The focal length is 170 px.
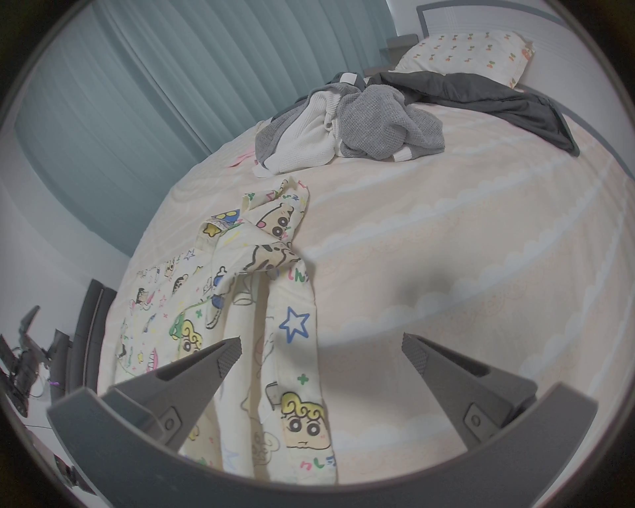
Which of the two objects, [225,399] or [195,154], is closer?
[225,399]

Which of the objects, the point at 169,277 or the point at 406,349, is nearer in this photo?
the point at 406,349

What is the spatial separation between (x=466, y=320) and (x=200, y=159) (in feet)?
5.131

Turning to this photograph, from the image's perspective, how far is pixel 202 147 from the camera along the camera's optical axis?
979 millimetres

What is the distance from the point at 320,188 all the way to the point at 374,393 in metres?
0.219

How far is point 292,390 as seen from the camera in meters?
0.107

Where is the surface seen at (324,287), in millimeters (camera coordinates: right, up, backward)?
(6, -29, -144)

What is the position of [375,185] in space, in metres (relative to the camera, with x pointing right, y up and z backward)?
(0.068, 0.079, -0.184)

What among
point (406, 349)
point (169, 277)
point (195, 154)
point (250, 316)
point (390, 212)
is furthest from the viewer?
point (195, 154)

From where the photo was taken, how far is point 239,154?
503 mm

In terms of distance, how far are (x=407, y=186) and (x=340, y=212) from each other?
80 mm

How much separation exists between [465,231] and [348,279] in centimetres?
11.3

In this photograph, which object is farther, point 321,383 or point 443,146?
point 443,146

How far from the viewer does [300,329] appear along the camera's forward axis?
5.05 inches

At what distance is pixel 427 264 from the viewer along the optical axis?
0.121 metres

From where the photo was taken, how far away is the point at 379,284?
0.128m

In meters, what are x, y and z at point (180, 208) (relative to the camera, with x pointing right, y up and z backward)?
(-0.463, 0.155, -0.473)

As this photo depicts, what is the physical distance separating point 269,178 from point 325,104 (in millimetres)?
153

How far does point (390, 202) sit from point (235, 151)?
0.650 m

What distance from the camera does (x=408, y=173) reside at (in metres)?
0.175

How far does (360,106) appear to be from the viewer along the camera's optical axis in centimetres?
17.9

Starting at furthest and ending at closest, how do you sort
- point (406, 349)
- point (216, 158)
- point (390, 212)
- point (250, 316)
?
point (216, 158)
point (390, 212)
point (250, 316)
point (406, 349)

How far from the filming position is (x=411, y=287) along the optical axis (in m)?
0.117
